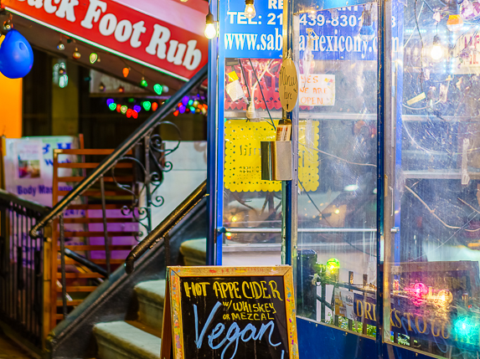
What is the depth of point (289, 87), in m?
4.969
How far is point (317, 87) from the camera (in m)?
5.180
